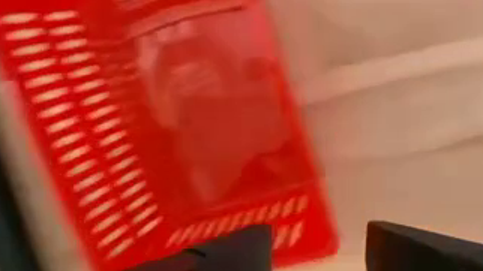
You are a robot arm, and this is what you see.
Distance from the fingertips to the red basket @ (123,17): 18.6 centimeters.
